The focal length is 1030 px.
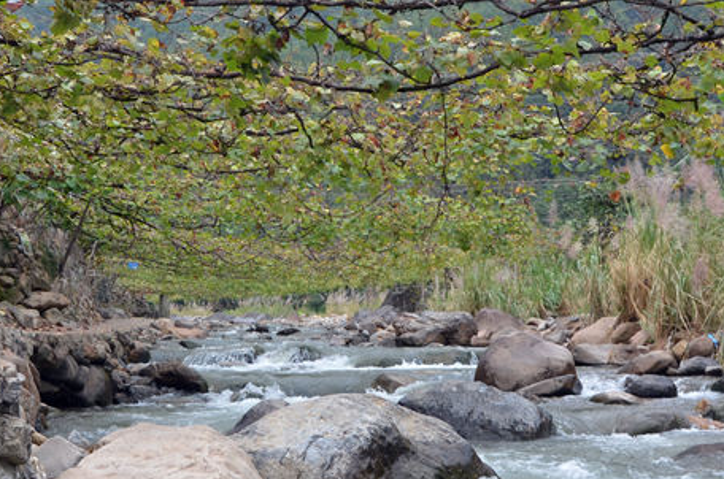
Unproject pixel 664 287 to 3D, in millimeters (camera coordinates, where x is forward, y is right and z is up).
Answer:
(11792, 3467, -550)

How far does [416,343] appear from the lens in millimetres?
18085

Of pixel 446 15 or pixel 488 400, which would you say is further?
pixel 488 400

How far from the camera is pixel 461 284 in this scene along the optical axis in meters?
22.5

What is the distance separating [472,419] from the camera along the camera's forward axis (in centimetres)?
811

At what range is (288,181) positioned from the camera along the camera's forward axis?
11912 millimetres

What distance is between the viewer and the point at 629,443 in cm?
770

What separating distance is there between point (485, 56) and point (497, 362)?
6494 millimetres

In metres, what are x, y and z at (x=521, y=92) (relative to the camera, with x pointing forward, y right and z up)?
(6.02, 0.94, 0.87)

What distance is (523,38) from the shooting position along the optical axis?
15.4 feet

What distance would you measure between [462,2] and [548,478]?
11.6ft

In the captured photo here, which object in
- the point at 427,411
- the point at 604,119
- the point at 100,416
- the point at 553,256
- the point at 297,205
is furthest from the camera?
the point at 553,256

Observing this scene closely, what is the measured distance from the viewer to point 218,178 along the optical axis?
13.3 metres

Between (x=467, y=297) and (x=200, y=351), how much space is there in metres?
6.27

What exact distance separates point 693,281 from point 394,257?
462 inches

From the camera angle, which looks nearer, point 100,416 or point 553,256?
point 100,416

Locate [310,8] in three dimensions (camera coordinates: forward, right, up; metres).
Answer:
(4.40, -0.22, 1.00)

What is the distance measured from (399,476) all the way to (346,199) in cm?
1097

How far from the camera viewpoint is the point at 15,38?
6.66 m

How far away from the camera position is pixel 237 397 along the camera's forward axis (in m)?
11.5

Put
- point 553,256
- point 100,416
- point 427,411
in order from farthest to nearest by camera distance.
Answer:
point 553,256 > point 100,416 > point 427,411

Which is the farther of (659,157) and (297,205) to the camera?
(297,205)

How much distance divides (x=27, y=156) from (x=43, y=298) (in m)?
5.03
